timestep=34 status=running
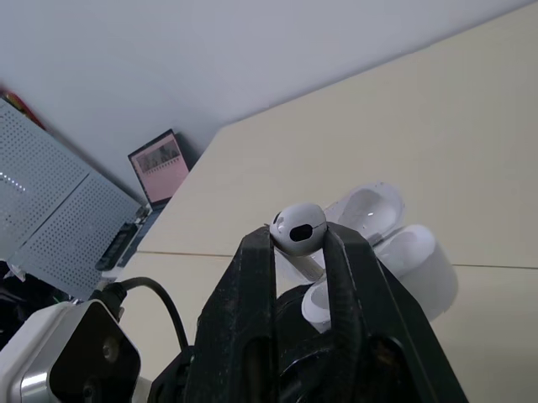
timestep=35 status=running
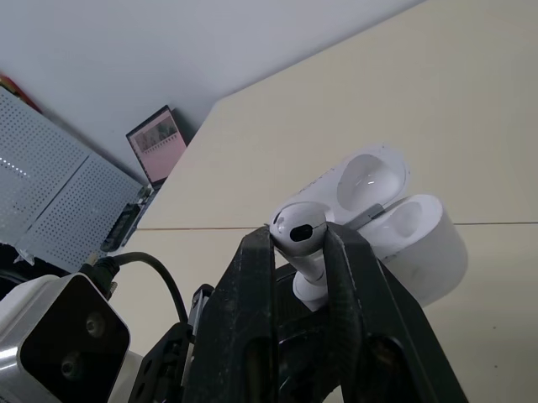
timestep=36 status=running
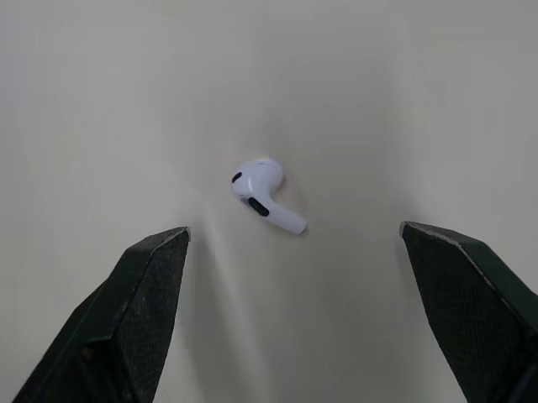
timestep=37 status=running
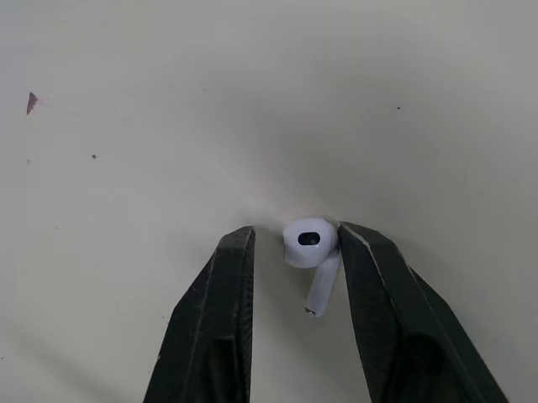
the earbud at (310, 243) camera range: 10.4 centimetres
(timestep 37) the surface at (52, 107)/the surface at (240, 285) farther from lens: the surface at (52, 107)
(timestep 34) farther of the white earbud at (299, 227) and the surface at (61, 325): the surface at (61, 325)
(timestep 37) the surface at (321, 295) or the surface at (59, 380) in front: the surface at (321, 295)
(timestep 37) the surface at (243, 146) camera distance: 11.2 centimetres
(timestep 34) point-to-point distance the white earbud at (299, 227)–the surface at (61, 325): 11.0 centimetres
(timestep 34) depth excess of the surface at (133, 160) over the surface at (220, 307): 106.4 centimetres
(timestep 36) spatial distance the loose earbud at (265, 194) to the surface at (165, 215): 3.8 centimetres
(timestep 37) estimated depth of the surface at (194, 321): 6.3 centimetres
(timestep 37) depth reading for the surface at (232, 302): 6.5 centimetres
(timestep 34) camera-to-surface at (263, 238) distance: 8.6 centimetres
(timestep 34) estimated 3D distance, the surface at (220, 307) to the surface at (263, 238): 2.4 centimetres
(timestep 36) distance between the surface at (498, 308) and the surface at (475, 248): 1.4 centimetres
